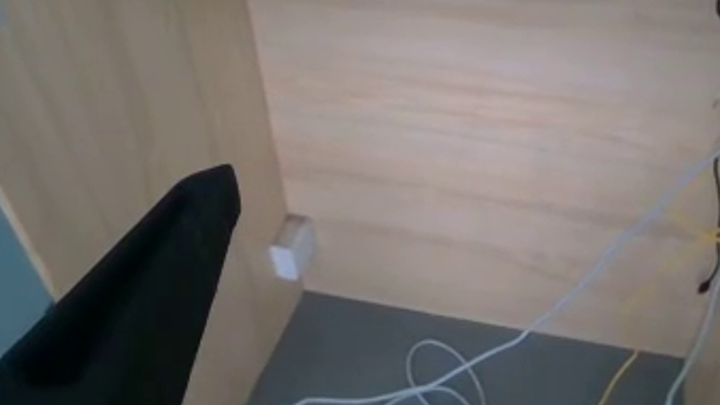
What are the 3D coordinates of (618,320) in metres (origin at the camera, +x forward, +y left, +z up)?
(1.143, -0.440, -0.201)

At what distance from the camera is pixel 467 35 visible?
88.0cm

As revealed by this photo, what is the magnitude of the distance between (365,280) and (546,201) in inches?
15.62

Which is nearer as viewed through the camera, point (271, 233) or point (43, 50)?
point (43, 50)

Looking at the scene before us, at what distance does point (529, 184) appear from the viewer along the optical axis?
101.1 centimetres

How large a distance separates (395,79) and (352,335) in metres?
0.512

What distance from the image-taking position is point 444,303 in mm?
1257

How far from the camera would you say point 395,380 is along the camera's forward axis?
46.94 inches

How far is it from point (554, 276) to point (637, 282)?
13.3 cm

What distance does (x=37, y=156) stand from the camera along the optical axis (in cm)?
65.8

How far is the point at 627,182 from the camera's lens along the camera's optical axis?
3.120 ft

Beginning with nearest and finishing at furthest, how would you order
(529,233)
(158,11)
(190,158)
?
(158,11) → (190,158) → (529,233)

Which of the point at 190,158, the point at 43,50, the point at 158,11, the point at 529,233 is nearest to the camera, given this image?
the point at 43,50

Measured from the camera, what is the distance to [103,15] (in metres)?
0.705

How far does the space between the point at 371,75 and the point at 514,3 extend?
9.02 inches

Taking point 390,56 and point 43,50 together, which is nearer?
point 43,50

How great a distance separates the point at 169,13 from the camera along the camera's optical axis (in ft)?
2.627

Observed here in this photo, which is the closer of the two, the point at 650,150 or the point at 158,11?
the point at 158,11

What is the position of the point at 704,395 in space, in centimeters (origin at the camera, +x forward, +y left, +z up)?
(96.0, -50.2, -28.2)

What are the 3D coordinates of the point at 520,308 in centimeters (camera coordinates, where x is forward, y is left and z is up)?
(120.0, -28.2, -18.4)

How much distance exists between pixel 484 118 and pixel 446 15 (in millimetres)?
157

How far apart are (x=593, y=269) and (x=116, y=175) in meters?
0.706

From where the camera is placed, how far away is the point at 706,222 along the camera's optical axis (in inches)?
37.42
